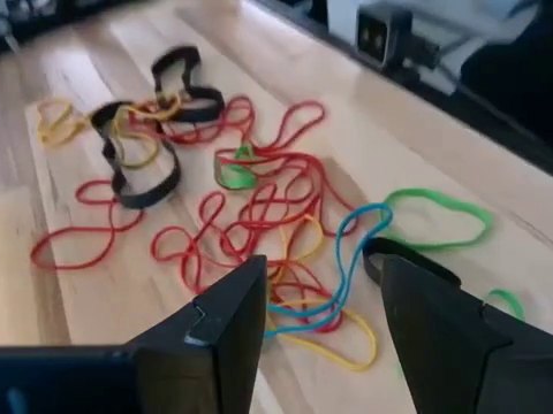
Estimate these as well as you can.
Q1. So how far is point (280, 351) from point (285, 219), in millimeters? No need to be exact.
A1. 89 mm

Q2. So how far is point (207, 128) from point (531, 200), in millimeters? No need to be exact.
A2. 262 mm

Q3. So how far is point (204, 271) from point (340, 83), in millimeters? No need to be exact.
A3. 223 mm

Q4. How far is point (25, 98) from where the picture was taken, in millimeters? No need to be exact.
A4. 444 mm

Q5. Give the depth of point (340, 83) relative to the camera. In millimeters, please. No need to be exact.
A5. 355 mm

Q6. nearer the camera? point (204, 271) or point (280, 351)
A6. point (280, 351)

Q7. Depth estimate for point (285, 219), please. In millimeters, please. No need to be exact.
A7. 255 mm

